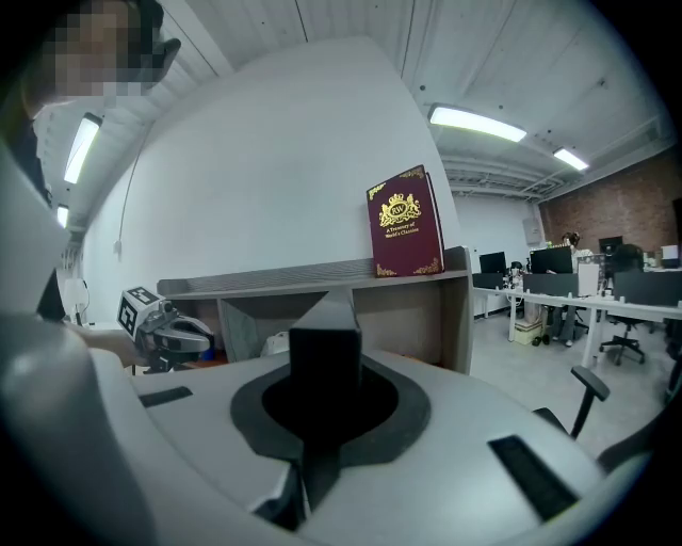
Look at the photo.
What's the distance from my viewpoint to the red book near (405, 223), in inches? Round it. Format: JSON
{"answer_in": 12}
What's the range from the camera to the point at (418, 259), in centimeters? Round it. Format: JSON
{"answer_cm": 30}
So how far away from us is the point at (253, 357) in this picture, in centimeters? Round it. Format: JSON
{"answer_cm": 41}
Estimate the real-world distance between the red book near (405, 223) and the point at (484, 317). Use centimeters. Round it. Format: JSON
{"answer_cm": 411}
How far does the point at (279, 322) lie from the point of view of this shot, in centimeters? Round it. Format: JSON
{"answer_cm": 45}
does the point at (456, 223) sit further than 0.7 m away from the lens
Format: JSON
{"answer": false}
